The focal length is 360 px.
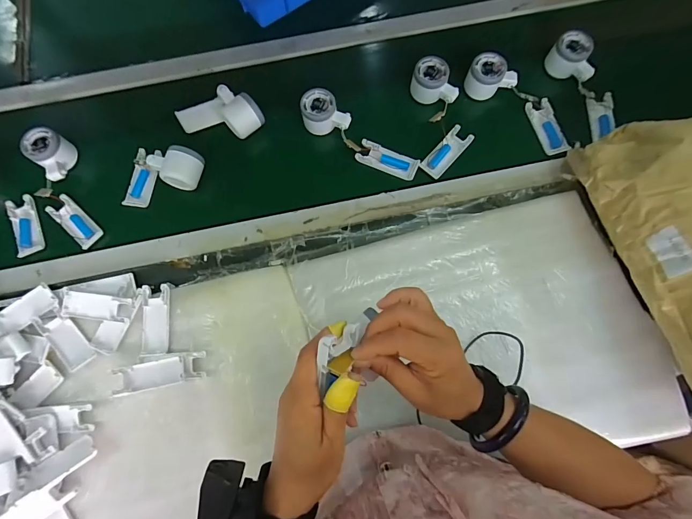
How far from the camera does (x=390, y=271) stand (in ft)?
1.85

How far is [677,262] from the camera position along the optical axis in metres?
0.44

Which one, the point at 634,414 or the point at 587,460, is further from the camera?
the point at 634,414

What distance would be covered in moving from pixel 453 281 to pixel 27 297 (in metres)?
0.65

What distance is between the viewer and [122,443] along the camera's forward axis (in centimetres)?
51.3

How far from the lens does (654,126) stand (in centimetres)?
48.1

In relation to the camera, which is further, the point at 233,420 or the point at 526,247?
the point at 526,247

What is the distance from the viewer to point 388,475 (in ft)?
1.03

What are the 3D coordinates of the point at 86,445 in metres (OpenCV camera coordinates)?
(-0.360, 0.258, 0.495)

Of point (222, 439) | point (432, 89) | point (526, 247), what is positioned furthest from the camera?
point (432, 89)

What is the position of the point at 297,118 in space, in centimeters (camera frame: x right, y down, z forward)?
(-8.5, -24.8, 62.7)

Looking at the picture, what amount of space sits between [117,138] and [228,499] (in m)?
0.65

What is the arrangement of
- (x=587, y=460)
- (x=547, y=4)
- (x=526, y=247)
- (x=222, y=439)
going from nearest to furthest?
(x=587, y=460), (x=222, y=439), (x=526, y=247), (x=547, y=4)

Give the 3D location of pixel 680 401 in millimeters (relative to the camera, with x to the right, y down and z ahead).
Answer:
(481, 205, 513)

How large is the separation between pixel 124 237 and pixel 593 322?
2.468ft

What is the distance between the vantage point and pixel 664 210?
0.45 meters

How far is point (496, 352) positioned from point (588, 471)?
21.7cm

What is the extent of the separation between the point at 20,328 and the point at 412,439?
1.916 feet

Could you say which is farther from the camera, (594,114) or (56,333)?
(594,114)

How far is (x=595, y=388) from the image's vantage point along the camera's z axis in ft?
1.78

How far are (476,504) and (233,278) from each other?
1.418 feet

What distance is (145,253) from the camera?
57.8 centimetres

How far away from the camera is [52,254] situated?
1.917ft
